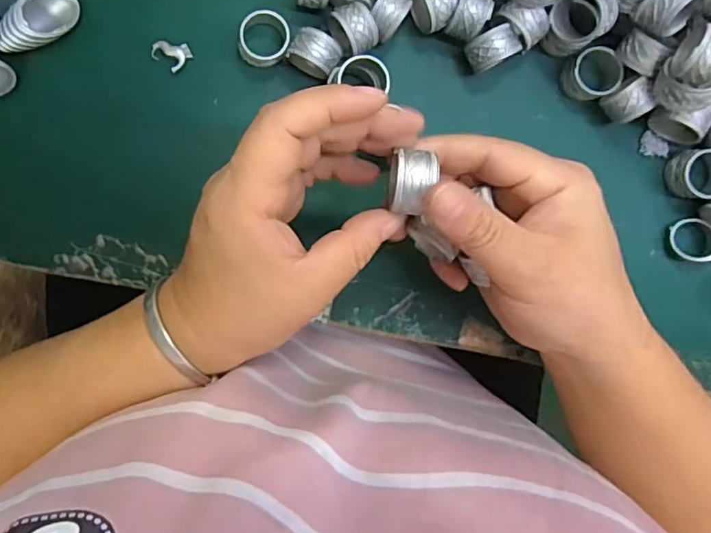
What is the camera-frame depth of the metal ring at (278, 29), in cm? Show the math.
Edge pixels: (263, 9), (263, 68)
Real span across the view ≈ 3.3 cm
Apparent span = 68 − 9 = 59 px
Focal length ≈ 540 px
Depth = focal length × real span ÷ apparent span = 540 × 3.3 ÷ 59 = 30.2 cm
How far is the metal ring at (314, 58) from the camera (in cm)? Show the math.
Edge pixels: (292, 38), (335, 67)
Real span across the view ≈ 2.9 cm
Apparent span = √((335 − 292)² + (67 − 38)²) = 52 px
Depth = focal length × real span ÷ apparent span = 540 × 2.9 ÷ 52 = 30.1 cm
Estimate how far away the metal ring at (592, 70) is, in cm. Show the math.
Edge pixels: (560, 75), (624, 75)
Real span across the view ≈ 3.6 cm
Apparent span = 624 − 560 = 64 px
Depth = focal length × real span ÷ apparent span = 540 × 3.6 ÷ 64 = 30.4 cm
